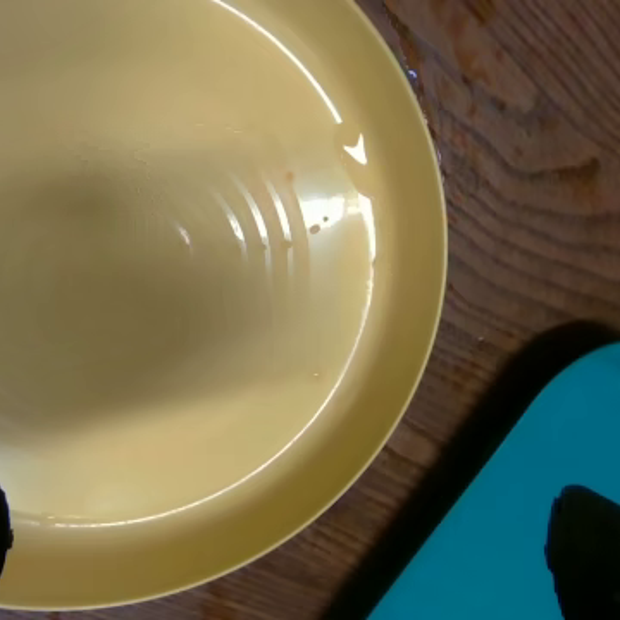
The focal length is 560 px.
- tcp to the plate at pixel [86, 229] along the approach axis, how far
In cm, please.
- About 8.4 cm
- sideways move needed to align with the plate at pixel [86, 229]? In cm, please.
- 5.4 cm left
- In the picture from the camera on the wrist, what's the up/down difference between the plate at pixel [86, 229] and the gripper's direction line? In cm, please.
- 2.3 cm up
